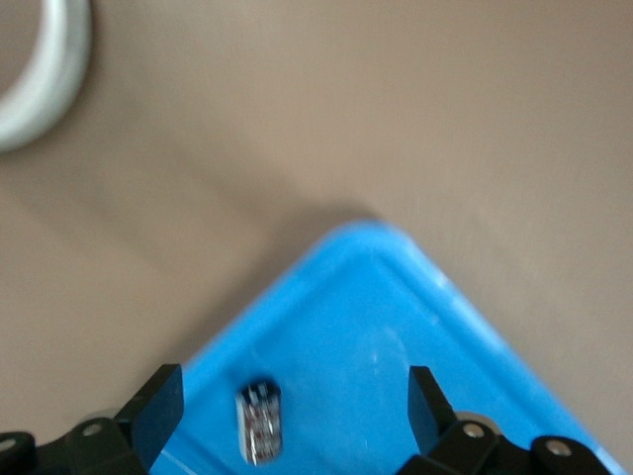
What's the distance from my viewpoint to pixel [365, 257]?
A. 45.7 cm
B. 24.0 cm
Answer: B. 24.0 cm
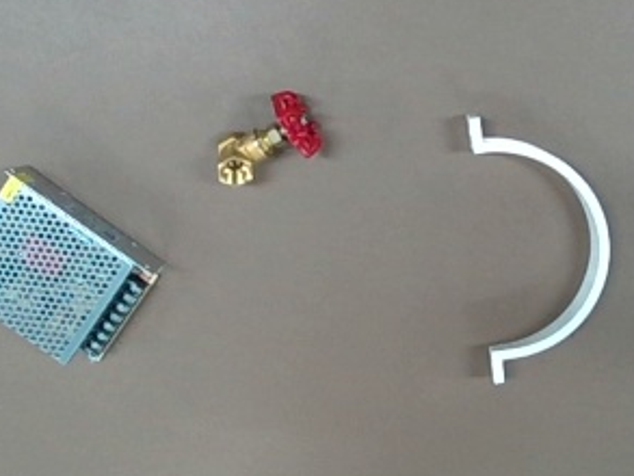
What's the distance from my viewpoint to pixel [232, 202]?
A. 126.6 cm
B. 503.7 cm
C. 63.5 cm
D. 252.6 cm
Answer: C. 63.5 cm
